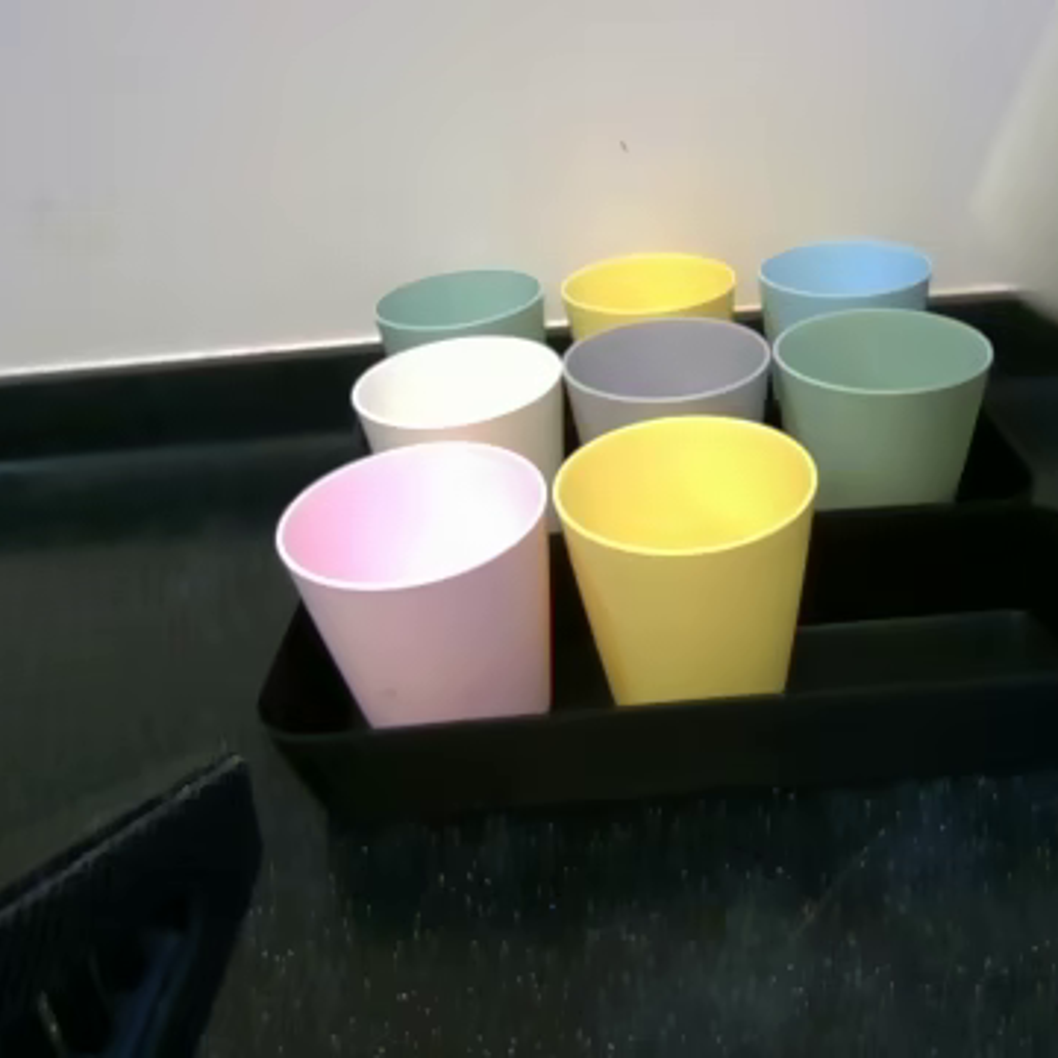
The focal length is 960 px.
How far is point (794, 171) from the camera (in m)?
0.444
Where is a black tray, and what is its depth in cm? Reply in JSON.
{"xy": [983, 630], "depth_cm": 33.5}
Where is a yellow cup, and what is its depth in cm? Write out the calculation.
Location: (689, 489)
Endpoints: (679, 417), (703, 698)
Size in pixels = √((703 − 679)² + (698 − 417)²) = 282 px
True size ≈ 8.7 cm
Depth = focal length × true size / size in pixels = 960 × 8.7 / 282 = 29.6 cm
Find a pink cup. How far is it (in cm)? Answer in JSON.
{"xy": [415, 533], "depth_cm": 30.1}
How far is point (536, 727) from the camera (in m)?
0.262
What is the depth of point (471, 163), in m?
0.442
